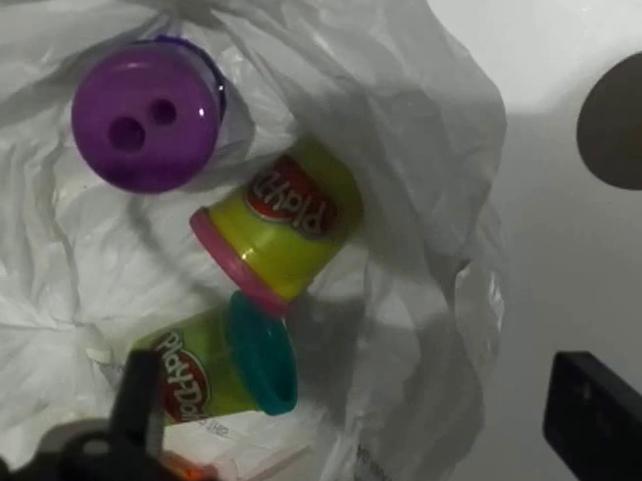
In terms of distance to the camera, which is greater: the purple can at (x=147, y=121) or the teal lid at (x=266, y=357)?
A) the teal lid
B) the purple can
=> A
Before I do anything, I need to know how wide the purple can at (x=147, y=121) is.
A) 0.227 m
B) 0.048 m
C) 0.022 m
D) 0.104 m
=> B
Say the depth of the pink lid at (x=239, y=266).
A) 0.137 m
B) 0.077 m
C) 0.244 m
=> C
